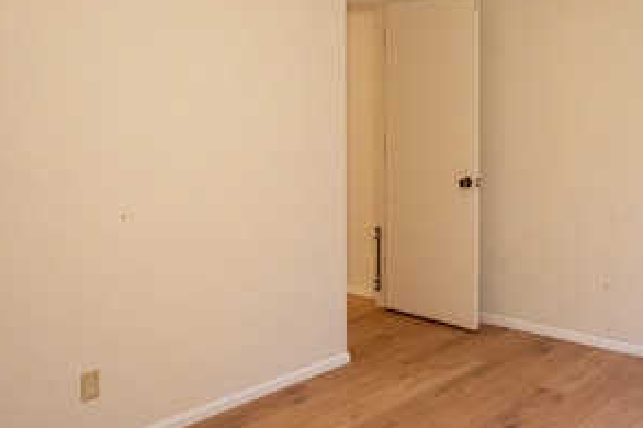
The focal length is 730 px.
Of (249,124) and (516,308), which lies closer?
(249,124)

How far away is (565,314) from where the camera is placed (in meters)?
4.20

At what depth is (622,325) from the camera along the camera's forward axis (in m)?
3.93

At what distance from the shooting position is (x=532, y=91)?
4.15 m

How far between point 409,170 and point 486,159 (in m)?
0.50

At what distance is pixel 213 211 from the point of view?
3.42 m

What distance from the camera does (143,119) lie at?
124 inches

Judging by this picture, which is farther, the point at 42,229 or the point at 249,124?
the point at 249,124

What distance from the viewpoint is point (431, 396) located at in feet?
11.7

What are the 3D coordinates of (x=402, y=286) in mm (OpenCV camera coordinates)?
(539, 466, 4850)

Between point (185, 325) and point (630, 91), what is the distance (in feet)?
8.16

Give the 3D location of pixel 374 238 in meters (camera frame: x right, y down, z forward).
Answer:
(0.37, 0.16, 5.10)

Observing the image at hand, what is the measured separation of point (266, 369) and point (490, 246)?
1623mm

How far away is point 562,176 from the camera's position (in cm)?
408

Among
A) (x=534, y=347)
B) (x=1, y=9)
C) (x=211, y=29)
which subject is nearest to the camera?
(x=1, y=9)

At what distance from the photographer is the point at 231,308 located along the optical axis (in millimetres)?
3545

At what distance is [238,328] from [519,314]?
1790mm

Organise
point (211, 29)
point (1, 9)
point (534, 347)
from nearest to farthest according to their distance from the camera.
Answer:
point (1, 9) < point (211, 29) < point (534, 347)

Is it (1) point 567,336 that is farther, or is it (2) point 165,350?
(1) point 567,336

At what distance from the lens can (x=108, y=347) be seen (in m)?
3.19

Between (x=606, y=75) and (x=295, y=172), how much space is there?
5.77ft

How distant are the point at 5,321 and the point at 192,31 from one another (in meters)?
1.30

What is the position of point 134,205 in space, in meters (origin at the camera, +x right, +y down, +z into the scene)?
(-0.72, -0.05, 3.18)
